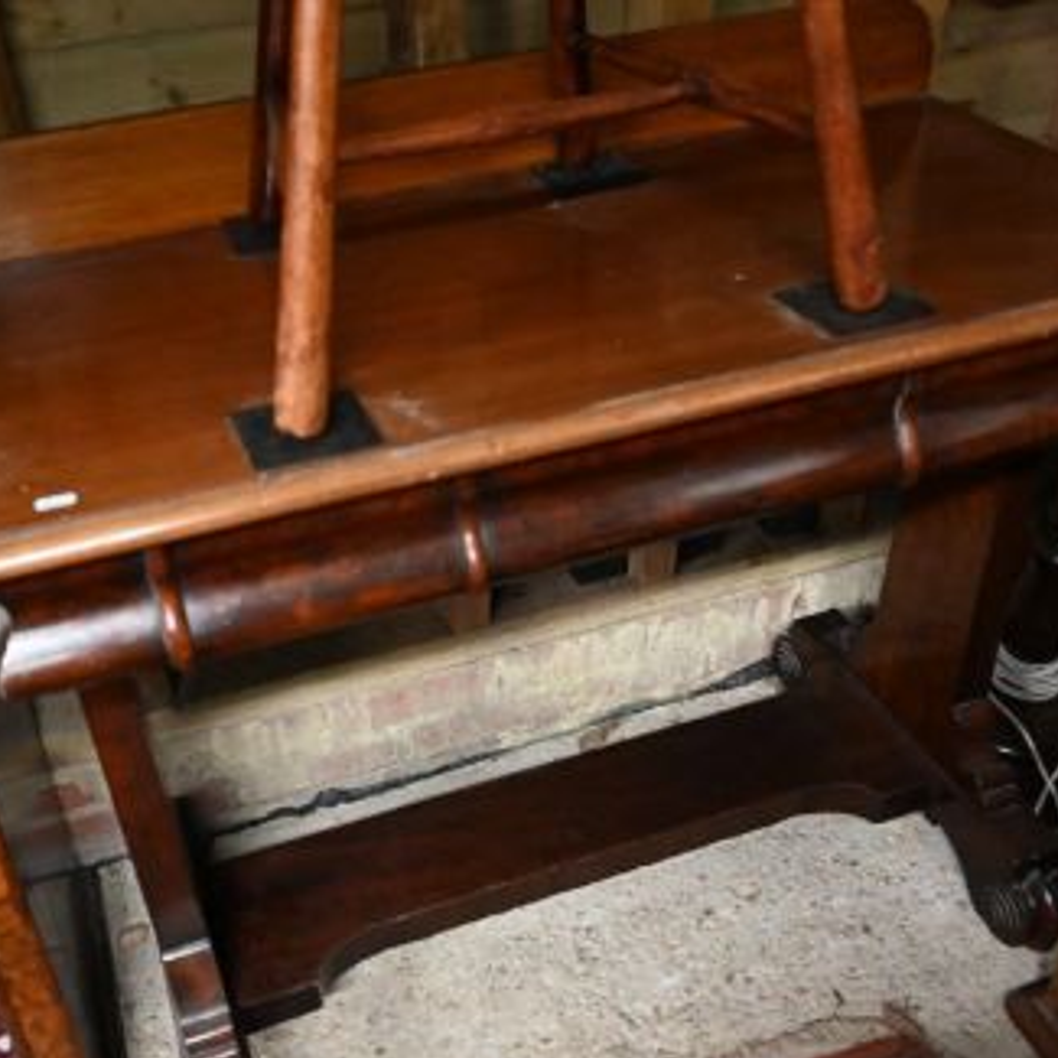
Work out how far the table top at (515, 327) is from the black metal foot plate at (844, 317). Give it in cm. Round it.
approximately 27 centimetres
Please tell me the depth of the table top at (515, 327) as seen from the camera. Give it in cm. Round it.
approximately 168 centimetres
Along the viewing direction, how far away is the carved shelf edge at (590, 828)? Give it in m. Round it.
approximately 2.15 metres
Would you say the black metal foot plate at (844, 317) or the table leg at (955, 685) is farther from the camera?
the table leg
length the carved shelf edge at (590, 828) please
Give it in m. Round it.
approximately 0.75 metres
